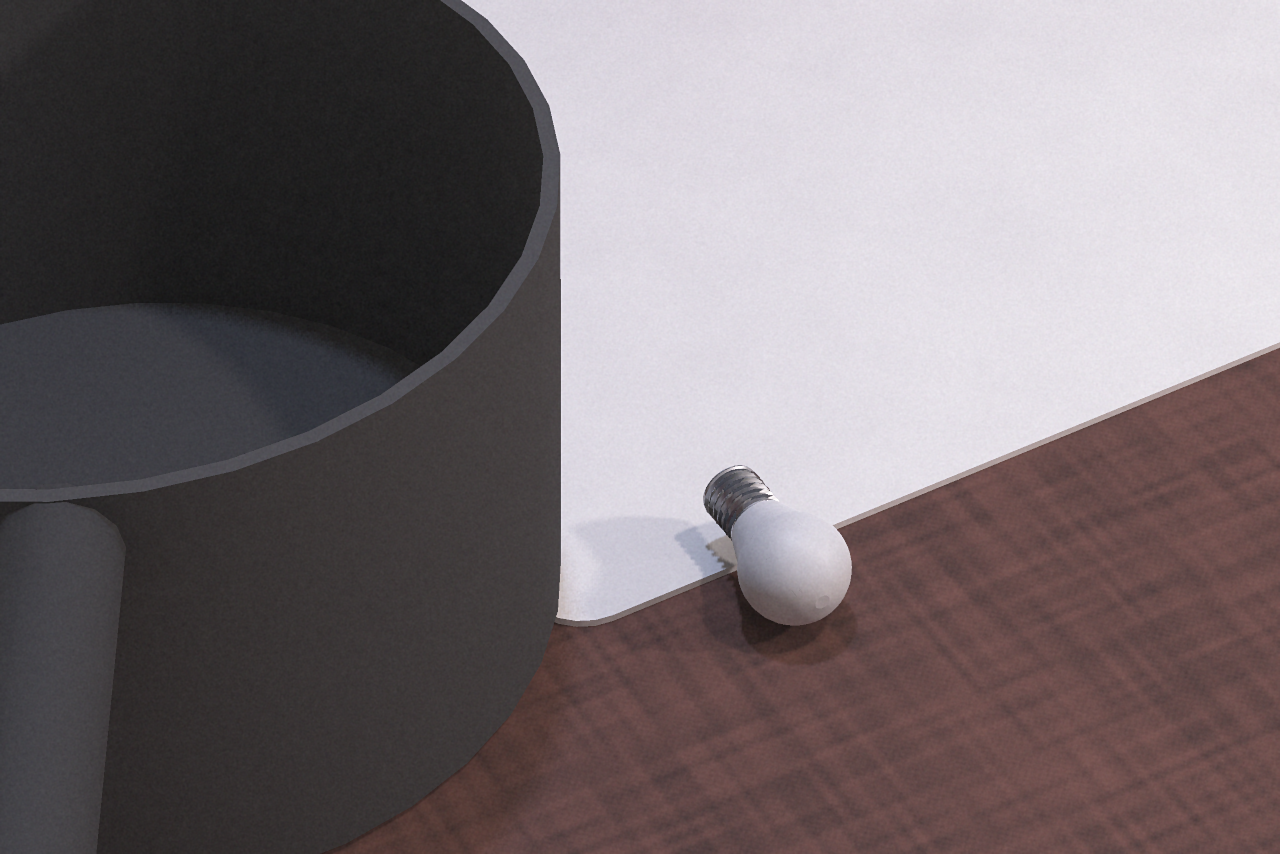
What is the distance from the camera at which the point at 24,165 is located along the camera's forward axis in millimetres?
816

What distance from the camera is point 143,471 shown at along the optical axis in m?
0.802

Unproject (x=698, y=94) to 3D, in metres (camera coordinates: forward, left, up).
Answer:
(0.900, -0.013, 0.072)

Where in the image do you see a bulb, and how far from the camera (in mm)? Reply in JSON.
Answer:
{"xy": [779, 549], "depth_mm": 758}

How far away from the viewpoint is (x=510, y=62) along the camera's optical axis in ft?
2.449

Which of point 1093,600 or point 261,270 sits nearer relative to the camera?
point 1093,600

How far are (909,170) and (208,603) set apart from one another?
0.250 m

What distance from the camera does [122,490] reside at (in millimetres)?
659

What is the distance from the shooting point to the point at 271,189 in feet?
2.686

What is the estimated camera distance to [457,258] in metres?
0.796

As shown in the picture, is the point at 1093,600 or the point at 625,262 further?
the point at 625,262

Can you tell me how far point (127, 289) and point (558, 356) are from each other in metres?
0.133

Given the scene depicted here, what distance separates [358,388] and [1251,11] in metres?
0.232

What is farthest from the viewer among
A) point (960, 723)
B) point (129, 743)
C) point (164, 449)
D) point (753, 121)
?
point (753, 121)

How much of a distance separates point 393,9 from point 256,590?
5.55 inches

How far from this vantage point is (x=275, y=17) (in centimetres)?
79.2

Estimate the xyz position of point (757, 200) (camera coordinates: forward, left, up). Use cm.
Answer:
(87.1, -2.5, 4.7)

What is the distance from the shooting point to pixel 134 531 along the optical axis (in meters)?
0.664
